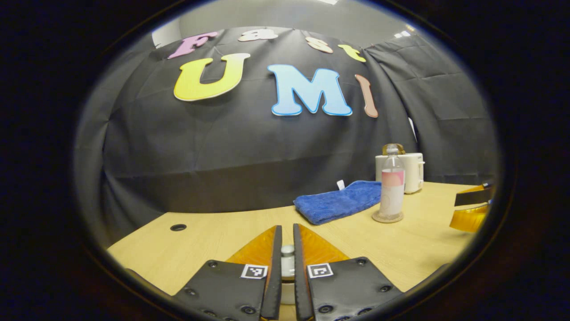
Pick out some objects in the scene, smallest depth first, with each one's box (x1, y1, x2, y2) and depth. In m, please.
- clear plastic bottle: [372, 144, 405, 223], 0.258 m
- blue towel: [293, 181, 381, 225], 0.383 m
- yellow letter U: [174, 53, 250, 101], 0.418 m
- blue letter M: [267, 65, 352, 116], 0.523 m

